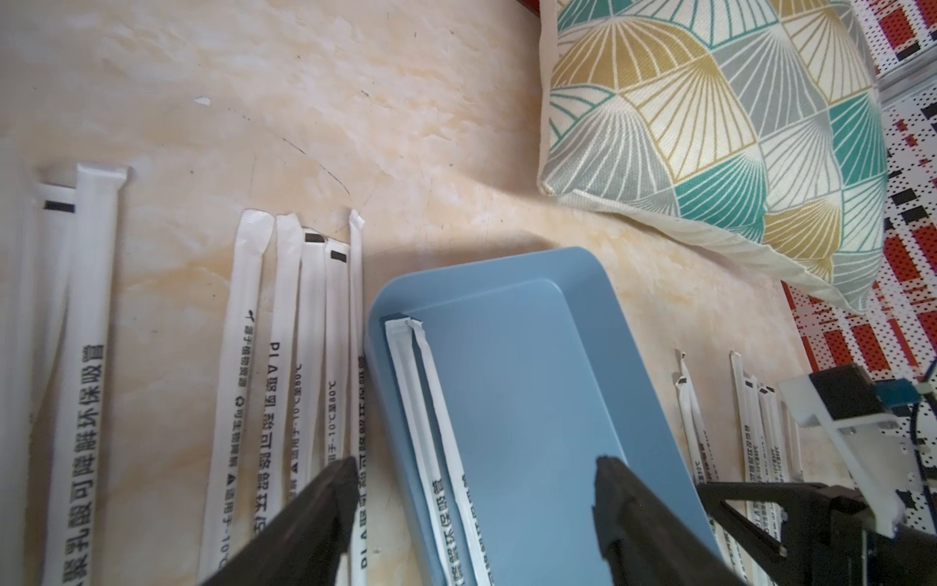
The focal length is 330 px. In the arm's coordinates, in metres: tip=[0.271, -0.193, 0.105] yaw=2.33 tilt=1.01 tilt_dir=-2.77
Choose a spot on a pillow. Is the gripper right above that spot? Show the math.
Pillow: pixel (710, 120)
Spot straight below the gripper: (380, 466)
Offset right in the picture ≈ 0.156 m
Offset up in the picture ≈ 0.189 m
Picture right, in the arm's axes = (cos(yaw), sin(yaw)) = (cos(2.33), sin(2.33)) = (-0.688, 0.725)
Picture up, in the arm's axes = (-sin(yaw), cos(yaw)) = (-0.725, -0.688)
Move = offset right * picture right + offset up * picture up = 0.156 * (-0.688, 0.725) + 0.189 * (-0.725, -0.688) = (-0.244, -0.017) m
New position = tip + move = (0.271, -0.193) + (-0.244, -0.017) = (0.027, -0.210) m
Distance to move = sqrt((-0.244)^2 + (-0.017)^2) = 0.245 m
Lined up (within 0.02 m)? 0.245 >= 0.02, so no
